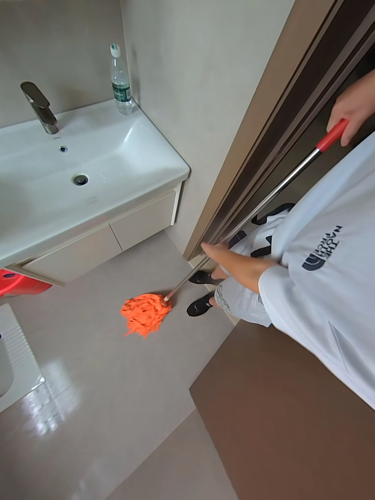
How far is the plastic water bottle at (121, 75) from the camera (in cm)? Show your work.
Edges: (114, 43), (125, 115)
True span ≈ 28.5 cm
Apparent span = sqrt((125 - 114)^2 + (115 - 43)^2) = 73 px
Focal length ≈ 180 px
Distance = focal length * true span / apparent span = 180 * 28.5 / 73 = 70.3 cm
